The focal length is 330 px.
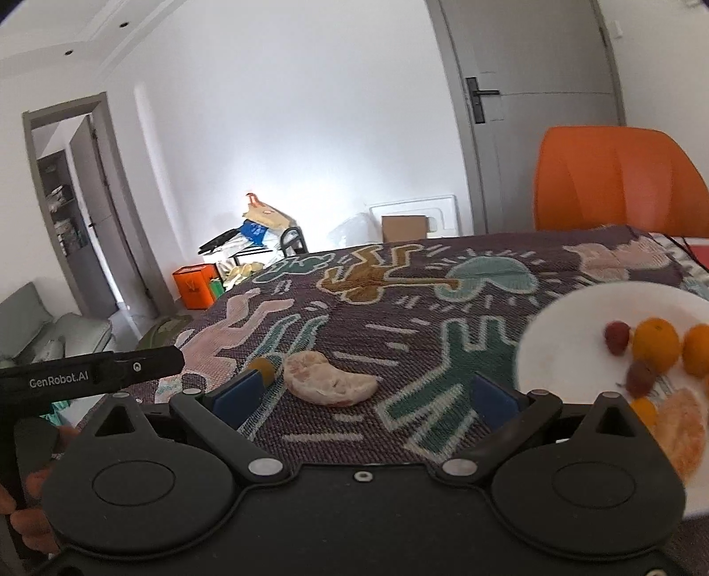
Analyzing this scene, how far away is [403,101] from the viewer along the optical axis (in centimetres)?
143.8

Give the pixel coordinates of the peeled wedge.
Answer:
(330,381)

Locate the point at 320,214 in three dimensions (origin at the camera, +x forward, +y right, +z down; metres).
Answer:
(1.897, -0.253, -0.462)

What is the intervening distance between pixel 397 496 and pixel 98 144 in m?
3.101

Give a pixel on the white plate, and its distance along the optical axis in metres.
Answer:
[558, 350], 0.196 metres

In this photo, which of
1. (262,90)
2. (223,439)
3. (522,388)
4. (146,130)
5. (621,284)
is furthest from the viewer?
(146,130)

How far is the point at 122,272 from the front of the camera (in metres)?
2.452

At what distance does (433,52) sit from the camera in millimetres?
1259

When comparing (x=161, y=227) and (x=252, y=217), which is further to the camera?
(x=161, y=227)

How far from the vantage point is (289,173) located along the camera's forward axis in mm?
1834

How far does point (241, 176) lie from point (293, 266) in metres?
1.710

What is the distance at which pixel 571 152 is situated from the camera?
562mm

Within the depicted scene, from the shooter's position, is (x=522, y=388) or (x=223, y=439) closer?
(x=223, y=439)

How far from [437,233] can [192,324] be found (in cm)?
144.1

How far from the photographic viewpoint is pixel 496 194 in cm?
150.9

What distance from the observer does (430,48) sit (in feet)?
4.107

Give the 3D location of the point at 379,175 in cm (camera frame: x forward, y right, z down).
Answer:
(167.6, 8.1, -62.0)

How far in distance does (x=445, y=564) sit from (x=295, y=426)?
0.702ft

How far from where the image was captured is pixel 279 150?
177.9 cm
